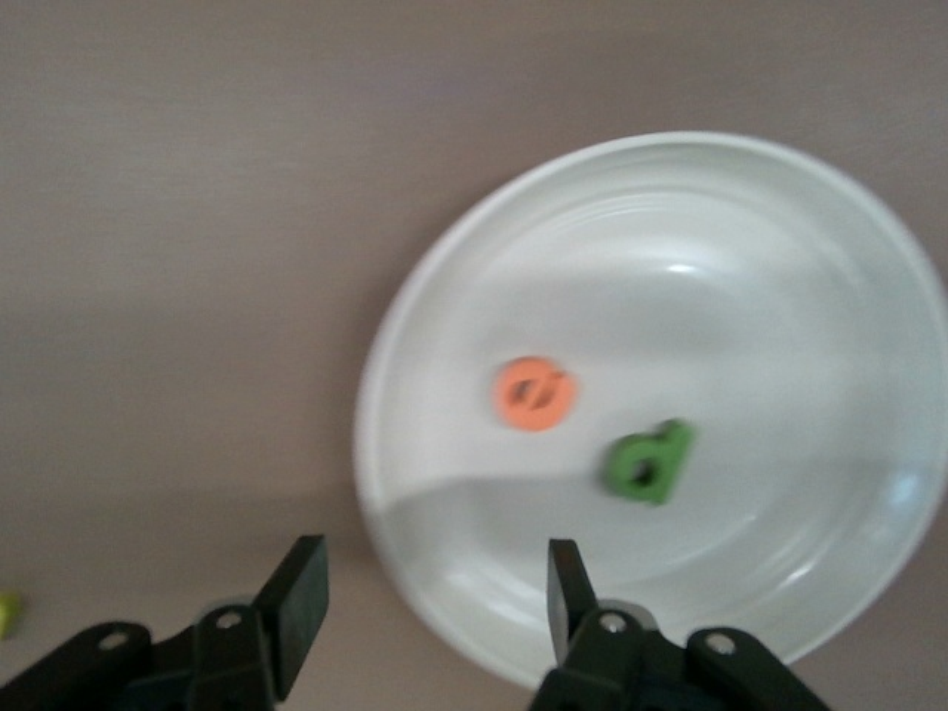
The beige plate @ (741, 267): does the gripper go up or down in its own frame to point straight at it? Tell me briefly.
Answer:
It's up in the gripper's frame.
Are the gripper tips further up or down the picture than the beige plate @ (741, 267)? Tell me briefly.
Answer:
In the picture, the gripper tips appear further down.
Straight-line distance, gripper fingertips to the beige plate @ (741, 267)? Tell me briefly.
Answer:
Distance is 0.140 metres.
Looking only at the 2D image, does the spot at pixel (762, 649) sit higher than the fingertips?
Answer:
No.
